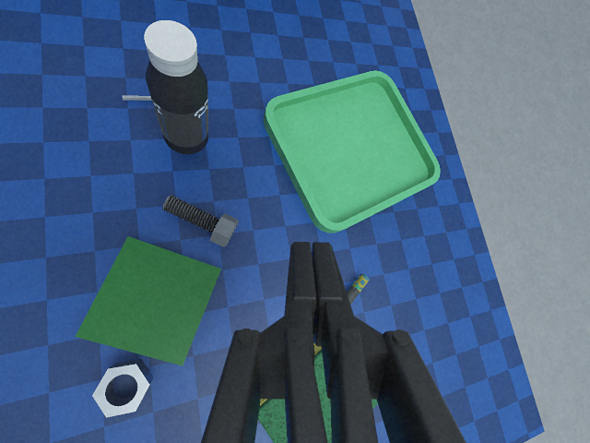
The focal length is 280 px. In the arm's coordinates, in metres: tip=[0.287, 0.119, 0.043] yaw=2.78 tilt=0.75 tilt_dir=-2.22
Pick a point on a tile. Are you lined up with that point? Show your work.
Tile: at (150, 302)
Going straight down, the gripper lands at: (261, 275)
Offset right in the image ≈ -0.092 m
Offset up in the image ≈ -0.024 m
Image right, in the arm's axes = (cos(yaw), sin(yaw)) = (cos(2.78), sin(2.78)) = (-0.935, 0.354)
Image up, in the arm's axes = (-sin(yaw), cos(yaw)) = (-0.354, -0.935)
Move = offset right * image right + offset up * image up = -0.092 * (-0.935, 0.354) + (-0.024) * (-0.354, -0.935) = (0.095, -0.010) m
New position = tip + move = (0.287, 0.119) + (0.095, -0.010) = (0.382, 0.109) m
Length of the move = sqrt(0.095^2 + (-0.010)^2) = 0.096 m
Lined up (within 0.02 m)? 0.096 >= 0.02, so no
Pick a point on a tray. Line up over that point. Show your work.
Tray: at (349, 148)
Going straight down, the gripper lands at: (261, 275)
Offset right in the image ≈ 0.098 m
Offset up in the image ≈ 0.149 m
Image right, in the arm's axes = (cos(yaw), sin(yaw)) = (cos(2.78), sin(2.78)) = (-0.935, 0.354)
Image up, in the arm's axes = (-sin(yaw), cos(yaw)) = (-0.354, -0.935)
Move = offset right * image right + offset up * image up = 0.098 * (-0.935, 0.354) + 0.149 * (-0.354, -0.935) = (-0.144, -0.105) m
New position = tip + move = (0.287, 0.119) + (-0.144, -0.105) = (0.143, 0.014) m
Length of the move = sqrt((-0.144)^2 + (-0.105)^2) = 0.178 m
Lined up to begin with (within 0.02 m)? 0.178 >= 0.02, so no
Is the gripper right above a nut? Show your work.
Nut: at (116, 401)
Going straight down, the gripper lands at: (261, 275)
Offset right in the image ≈ -0.106 m
Offset up in the image ≈ -0.096 m
Image right, in the arm's axes = (cos(yaw), sin(yaw)) = (cos(2.78), sin(2.78)) = (-0.935, 0.354)
Image up, in the arm's axes = (-sin(yaw), cos(yaw)) = (-0.354, -0.935)
Move = offset right * image right + offset up * image up = -0.106 * (-0.935, 0.354) + (-0.096) * (-0.354, -0.935) = (0.133, 0.052) m
New position = tip + move = (0.287, 0.119) + (0.133, 0.052) = (0.420, 0.171) m
Length of the move = sqrt(0.133^2 + 0.052^2) = 0.143 m
Lined up (within 0.02 m)? 0.143 >= 0.02, so no
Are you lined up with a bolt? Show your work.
Bolt: at (203, 220)
Going straight down, the gripper lands at: (261, 275)
Offset right in the image ≈ -0.057 m
Offset up in the image ≈ 0.046 m
Image right, in the arm's axes = (cos(yaw), sin(yaw)) = (cos(2.78), sin(2.78)) = (-0.935, 0.354)
Image up, in the arm's axes = (-sin(yaw), cos(yaw)) = (-0.354, -0.935)
Move = offset right * image right + offset up * image up = -0.057 * (-0.935, 0.354) + 0.046 * (-0.354, -0.935) = (0.037, -0.063) m
New position = tip + move = (0.287, 0.119) + (0.037, -0.063) = (0.324, 0.056) m
Length of the move = sqrt(0.037^2 + (-0.063)^2) = 0.073 m
Lined up (within 0.02 m)? 0.073 >= 0.02, so no
